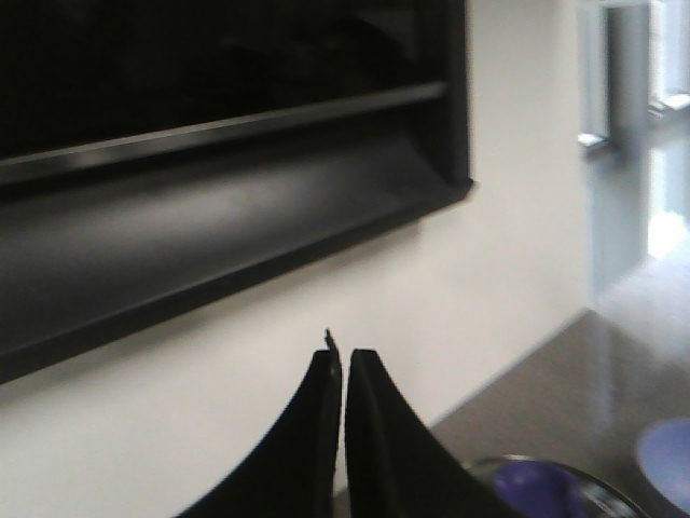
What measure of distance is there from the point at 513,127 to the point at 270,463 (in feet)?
2.335

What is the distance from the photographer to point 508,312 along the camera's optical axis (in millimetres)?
790

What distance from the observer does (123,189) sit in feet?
1.204

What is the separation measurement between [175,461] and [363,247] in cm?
27.4

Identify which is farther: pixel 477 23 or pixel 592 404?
pixel 592 404

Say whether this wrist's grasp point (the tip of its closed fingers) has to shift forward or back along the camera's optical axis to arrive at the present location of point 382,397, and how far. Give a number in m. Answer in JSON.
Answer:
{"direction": "back", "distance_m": 0.026}

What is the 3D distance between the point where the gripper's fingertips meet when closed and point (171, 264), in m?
0.292

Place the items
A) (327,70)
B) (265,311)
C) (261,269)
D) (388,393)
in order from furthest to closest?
(265,311) → (327,70) → (261,269) → (388,393)

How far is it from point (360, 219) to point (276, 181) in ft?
0.290

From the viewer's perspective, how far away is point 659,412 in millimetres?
675

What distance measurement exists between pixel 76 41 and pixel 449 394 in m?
0.602

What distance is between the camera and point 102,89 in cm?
34.8

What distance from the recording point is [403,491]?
66mm

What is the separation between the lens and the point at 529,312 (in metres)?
0.832

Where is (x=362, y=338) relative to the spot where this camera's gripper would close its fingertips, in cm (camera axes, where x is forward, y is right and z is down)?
(48.6, 2.0, 8.1)

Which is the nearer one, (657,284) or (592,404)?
(592,404)

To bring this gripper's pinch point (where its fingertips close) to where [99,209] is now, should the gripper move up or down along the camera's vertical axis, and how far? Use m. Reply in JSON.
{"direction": "up", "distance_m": 0.051}

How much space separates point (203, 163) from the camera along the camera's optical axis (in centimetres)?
40.6

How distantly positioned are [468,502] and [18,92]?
1.155ft

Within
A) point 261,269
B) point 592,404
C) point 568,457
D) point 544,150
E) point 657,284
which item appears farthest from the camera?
point 657,284

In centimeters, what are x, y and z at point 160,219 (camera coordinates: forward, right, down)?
(38.0, -13.3, -1.3)

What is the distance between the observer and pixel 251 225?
422mm

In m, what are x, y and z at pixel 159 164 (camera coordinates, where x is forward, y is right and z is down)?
(0.384, -0.135, -0.052)

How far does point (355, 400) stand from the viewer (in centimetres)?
9.2

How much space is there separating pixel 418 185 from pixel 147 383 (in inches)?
12.22

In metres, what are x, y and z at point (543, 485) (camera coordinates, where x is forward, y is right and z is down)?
(0.360, 0.133, 0.166)

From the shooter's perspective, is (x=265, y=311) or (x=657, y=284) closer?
(x=265, y=311)
